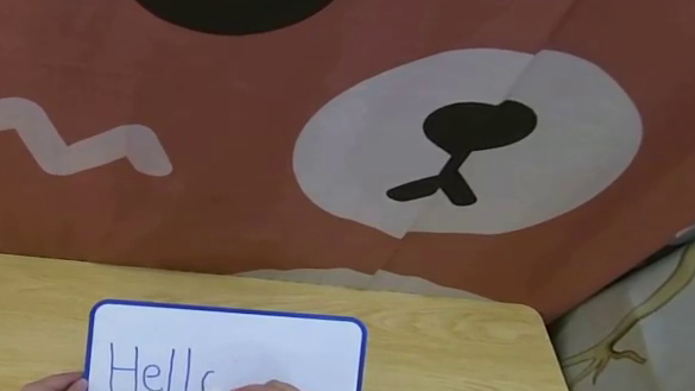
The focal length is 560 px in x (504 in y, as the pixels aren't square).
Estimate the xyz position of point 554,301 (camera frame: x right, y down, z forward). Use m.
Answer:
(0.287, 0.171, 0.882)

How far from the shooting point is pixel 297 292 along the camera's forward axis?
82.0 centimetres

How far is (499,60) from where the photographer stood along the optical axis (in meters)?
0.538

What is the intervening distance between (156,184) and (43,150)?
4.99 inches

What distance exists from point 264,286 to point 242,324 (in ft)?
0.758

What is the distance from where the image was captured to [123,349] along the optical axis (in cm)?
54.5

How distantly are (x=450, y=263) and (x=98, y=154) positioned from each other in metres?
0.486

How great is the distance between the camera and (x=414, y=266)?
2.647ft

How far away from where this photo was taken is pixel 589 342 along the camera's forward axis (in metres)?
0.846

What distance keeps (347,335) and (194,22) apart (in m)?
0.376

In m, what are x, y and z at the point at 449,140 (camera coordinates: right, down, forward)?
(0.097, -0.059, 0.616)

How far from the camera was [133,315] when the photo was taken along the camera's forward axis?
55.2 cm

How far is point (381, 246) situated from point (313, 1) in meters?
0.383

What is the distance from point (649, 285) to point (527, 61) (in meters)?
0.423

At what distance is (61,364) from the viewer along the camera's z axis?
2.067 ft

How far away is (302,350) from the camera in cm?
59.6

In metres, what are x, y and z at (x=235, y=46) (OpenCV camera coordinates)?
(-0.094, -0.140, 0.486)

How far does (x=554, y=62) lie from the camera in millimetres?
547
